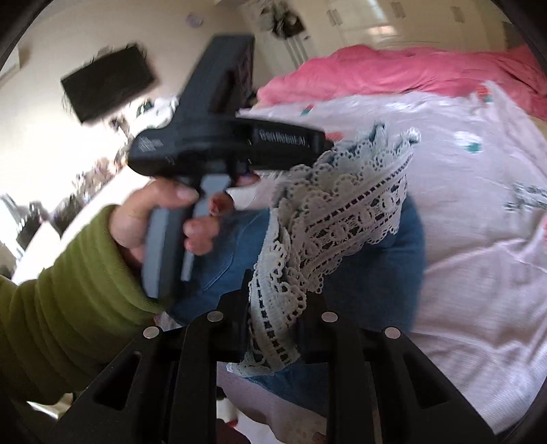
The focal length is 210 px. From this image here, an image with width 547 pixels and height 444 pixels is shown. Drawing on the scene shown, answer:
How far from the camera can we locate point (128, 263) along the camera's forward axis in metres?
0.149

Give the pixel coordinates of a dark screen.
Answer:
[106,82]

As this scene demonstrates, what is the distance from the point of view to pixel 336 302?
16.5cm

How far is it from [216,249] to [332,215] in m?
0.200

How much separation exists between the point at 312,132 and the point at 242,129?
0.117ft

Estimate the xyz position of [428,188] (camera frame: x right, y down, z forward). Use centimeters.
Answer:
(21.2, -5.0, 22.3)

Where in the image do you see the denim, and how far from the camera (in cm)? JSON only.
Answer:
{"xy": [376, 273], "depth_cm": 16.7}

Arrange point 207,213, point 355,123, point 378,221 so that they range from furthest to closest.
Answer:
point 355,123
point 207,213
point 378,221

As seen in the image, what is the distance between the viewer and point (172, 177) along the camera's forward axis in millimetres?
123

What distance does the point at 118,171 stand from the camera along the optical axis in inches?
44.02

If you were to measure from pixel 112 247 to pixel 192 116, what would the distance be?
126 mm

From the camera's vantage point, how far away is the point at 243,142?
0.094 metres

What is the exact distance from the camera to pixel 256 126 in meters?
0.093

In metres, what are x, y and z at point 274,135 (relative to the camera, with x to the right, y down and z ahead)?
(0.001, -0.043, 0.095)

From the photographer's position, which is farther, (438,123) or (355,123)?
(355,123)

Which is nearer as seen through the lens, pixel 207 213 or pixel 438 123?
pixel 207 213

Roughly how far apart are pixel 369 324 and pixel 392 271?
0.052 metres

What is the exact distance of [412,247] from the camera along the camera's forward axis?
168 millimetres

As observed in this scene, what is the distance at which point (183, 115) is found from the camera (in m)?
0.102

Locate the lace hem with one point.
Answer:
(342, 219)
